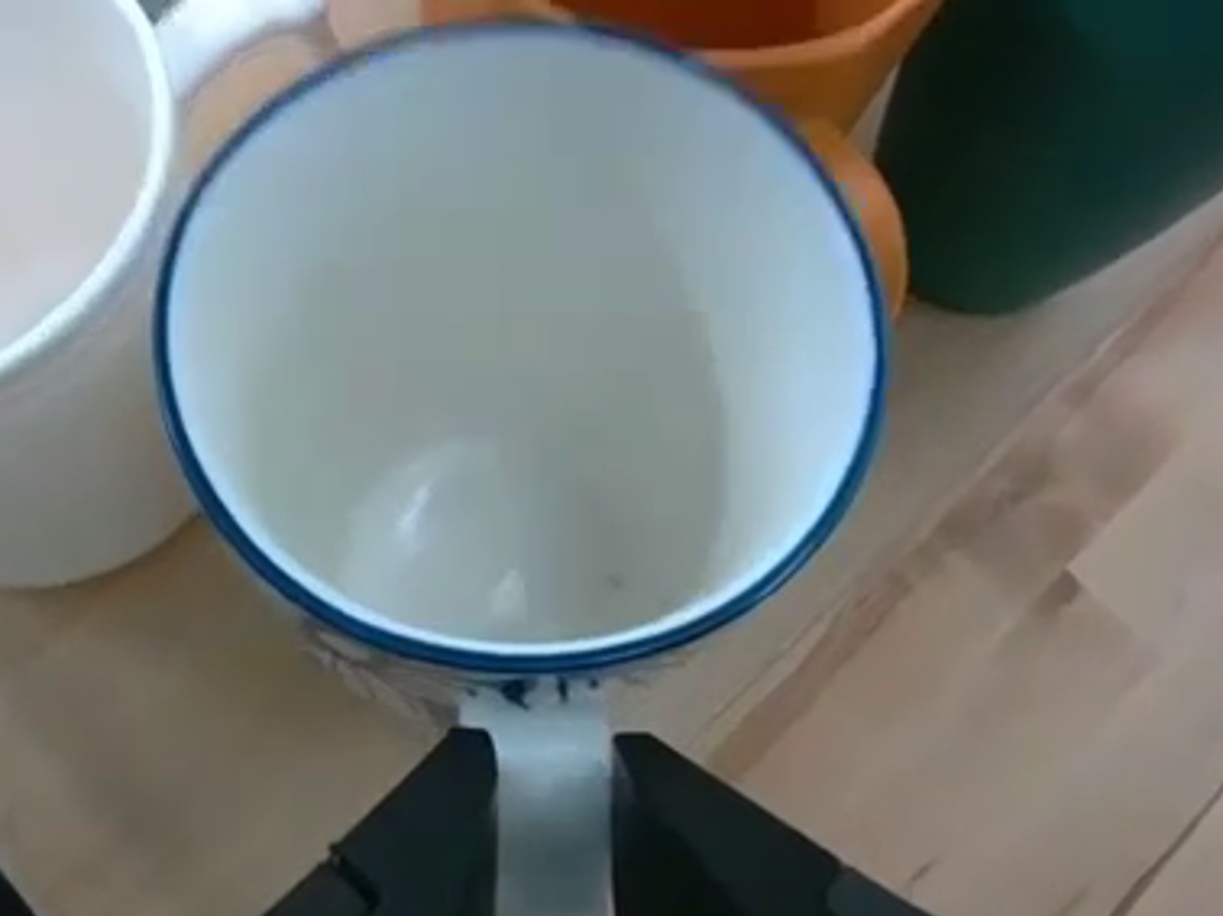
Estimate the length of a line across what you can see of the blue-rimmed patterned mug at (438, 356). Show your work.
Actual size ≈ 8.2 cm
Edges: (159, 375), (882, 327)
Apparent size = √((882 − 159)² + (375 − 327)²) = 725 px
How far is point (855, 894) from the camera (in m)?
0.070
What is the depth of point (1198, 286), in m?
0.424
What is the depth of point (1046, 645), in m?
0.375
